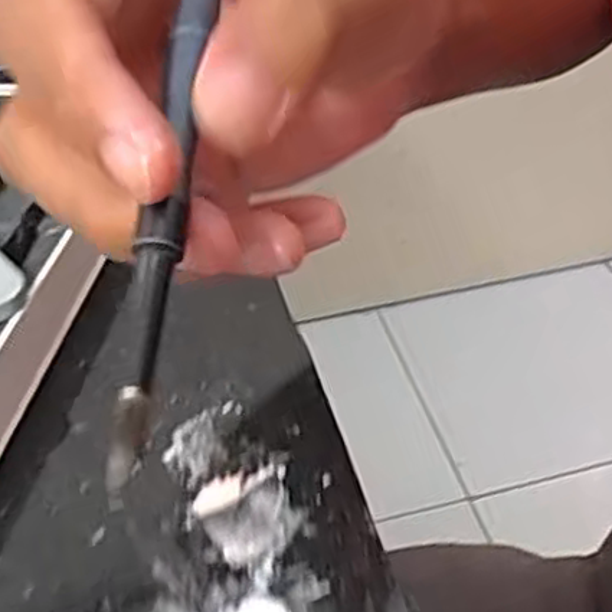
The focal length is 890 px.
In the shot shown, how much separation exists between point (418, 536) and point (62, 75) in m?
1.037

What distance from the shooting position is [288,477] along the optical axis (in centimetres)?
22.9

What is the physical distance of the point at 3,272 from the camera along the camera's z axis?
25.2cm

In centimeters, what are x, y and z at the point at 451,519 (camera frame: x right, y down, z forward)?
(18.4, 26.9, 113.1)

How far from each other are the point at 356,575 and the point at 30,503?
3.31 inches

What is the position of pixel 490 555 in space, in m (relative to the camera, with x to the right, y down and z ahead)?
(0.106, 0.143, 0.515)

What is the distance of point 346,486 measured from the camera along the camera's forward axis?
22.7 centimetres

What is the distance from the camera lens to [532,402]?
1.519 metres

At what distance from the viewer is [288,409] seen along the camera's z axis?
246 mm

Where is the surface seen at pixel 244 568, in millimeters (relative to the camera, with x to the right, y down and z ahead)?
(-14, 61, 210)

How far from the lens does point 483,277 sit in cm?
143.5

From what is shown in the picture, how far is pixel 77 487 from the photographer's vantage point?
0.229 m

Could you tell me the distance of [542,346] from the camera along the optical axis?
1.504 meters

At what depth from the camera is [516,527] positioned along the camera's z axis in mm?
1135
